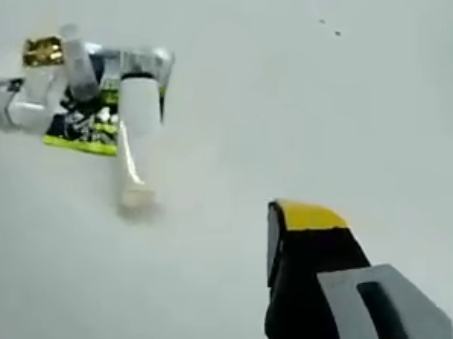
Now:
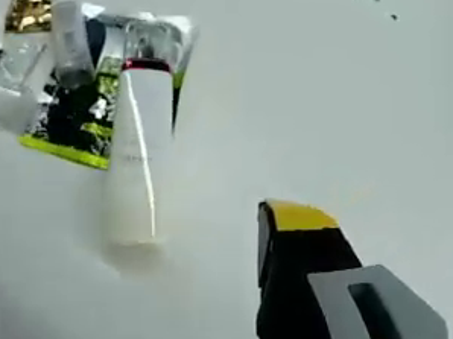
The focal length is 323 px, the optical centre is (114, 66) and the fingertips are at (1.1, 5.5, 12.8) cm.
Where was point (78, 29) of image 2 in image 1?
[84, 57]
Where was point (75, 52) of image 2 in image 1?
[83, 73]
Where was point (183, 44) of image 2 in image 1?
[164, 67]
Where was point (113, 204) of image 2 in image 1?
[120, 180]
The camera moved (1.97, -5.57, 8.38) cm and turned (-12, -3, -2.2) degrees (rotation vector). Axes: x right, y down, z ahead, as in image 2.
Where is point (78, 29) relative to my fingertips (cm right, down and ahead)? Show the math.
In image 1: (84, 57)
Lens distortion: small
Without the rotation = (84, 57) rotated by (12, 3, 2.2) degrees = (102, -13)
Disparity in y = -13 - 29 = -42 px
Pixels from centre = -13 - 66 = -79 px
Depth = (focal length × move down - pixels from centre × move ahead) / disparity = (323 × (-5.57) - (-79) × 8.38) / (-42) = (-1799.11 - (-662.02)) / (-42) = -1137.09 / (-42) = 27.1 cm
Right of the camera = (x - centre x) × depth / focal length = (78 - 114) × 27.1 / 323 = -3.0 cm
Down from the camera = (y - centre y) × depth / focal length = (29 - 66) × 27.1 / 323 = -3.1 cm
From the fingertips = (right, down, depth) - fingertips = (-3.0, -3.1, 27.1) - (1.1, 5.5, 12.8) = (-4.1, -8.6, 14.3) cm
Between the fingers? no
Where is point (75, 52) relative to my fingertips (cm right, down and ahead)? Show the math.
In image 1: (83, 73)
Lens distortion: small
Without the rotation = (83, 73) rotated by (12, 3, 2.2) degrees = (101, 4)
Disparity in y = 4 - 52 = -48 px
Pixels from centre = 4 - 66 = -62 px
Depth = (focal length × move down - pixels from centre × move ahead) / disparity = (323 × (-5.57) - (-62) × 8.38) / (-48) = (-1799.11 - (-519.56)) / (-48) = -1279.55 / (-48) = 26.7 cm
Right of the camera = (x - centre x) × depth / focal length = (75 - 114) × 26.7 / 323 = -3.2 cm
Down from the camera = (y - centre y) × depth / focal length = (52 - 66) × 26.7 / 323 = -1.2 cm
From the fingertips = (right, down, depth) - fingertips = (-3.2, -1.2, 26.7) - (1.1, 5.5, 12.8) = (-4.3, -6.7, 13.9) cm
Between the fingers? no
